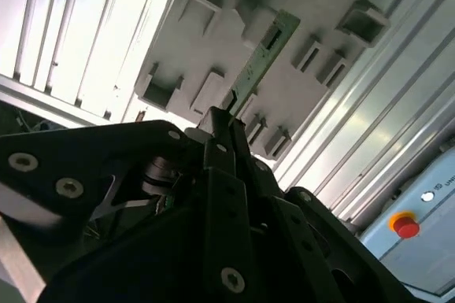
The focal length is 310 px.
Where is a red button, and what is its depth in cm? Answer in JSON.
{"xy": [406, 227], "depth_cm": 41.6}
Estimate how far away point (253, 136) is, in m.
0.386
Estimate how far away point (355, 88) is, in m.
0.383
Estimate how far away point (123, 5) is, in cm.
34.3
